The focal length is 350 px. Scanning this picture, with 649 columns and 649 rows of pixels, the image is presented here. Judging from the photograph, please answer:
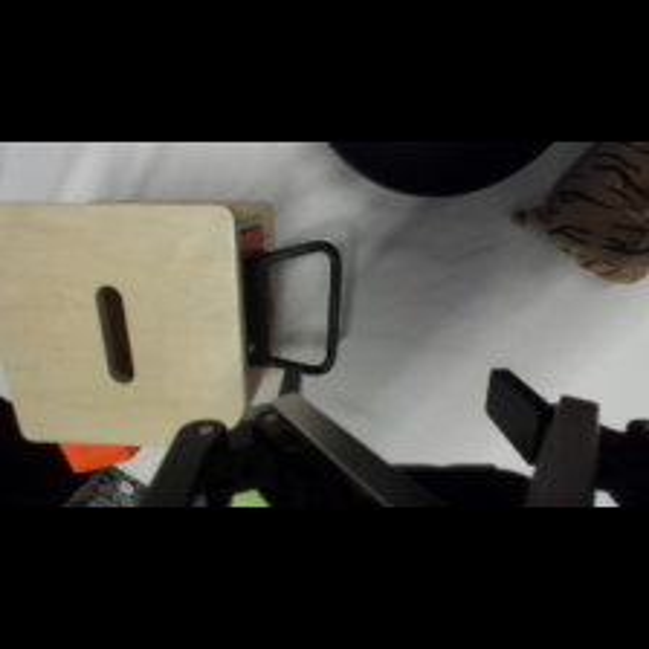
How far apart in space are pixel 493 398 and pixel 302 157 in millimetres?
223

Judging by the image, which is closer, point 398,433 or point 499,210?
point 499,210

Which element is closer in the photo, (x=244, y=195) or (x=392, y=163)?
(x=392, y=163)

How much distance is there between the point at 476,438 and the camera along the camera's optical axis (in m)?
0.34

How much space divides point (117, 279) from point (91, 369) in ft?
0.21

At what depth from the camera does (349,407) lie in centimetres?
33.5

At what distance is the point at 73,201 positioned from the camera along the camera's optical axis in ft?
0.95

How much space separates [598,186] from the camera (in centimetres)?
22.7

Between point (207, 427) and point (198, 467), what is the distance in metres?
0.02

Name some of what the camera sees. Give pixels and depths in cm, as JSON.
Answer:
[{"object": "handle", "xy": [299, 305], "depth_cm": 30.7}]

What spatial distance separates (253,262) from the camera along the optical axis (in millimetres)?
235

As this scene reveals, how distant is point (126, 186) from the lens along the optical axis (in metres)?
0.28

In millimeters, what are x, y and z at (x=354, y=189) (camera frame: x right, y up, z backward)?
(23, 110, -276)

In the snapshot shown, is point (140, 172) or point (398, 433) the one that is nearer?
point (140, 172)

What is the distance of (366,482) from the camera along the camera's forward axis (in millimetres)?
72

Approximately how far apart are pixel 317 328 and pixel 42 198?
0.25 m

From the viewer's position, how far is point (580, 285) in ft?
0.95

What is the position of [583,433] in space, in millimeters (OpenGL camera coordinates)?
(66, -27, -90)
